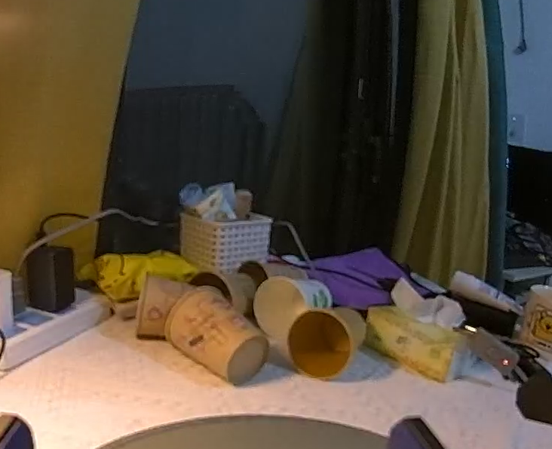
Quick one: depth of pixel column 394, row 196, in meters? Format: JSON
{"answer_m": 1.248}
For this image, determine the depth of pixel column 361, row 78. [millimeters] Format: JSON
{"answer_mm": 1214}
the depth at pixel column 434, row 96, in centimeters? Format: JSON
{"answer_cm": 117.2}
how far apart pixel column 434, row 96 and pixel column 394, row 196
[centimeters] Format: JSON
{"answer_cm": 30.1}
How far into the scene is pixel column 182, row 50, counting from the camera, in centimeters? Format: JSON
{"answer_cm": 94.5}
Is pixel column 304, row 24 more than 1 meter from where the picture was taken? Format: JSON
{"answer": true}
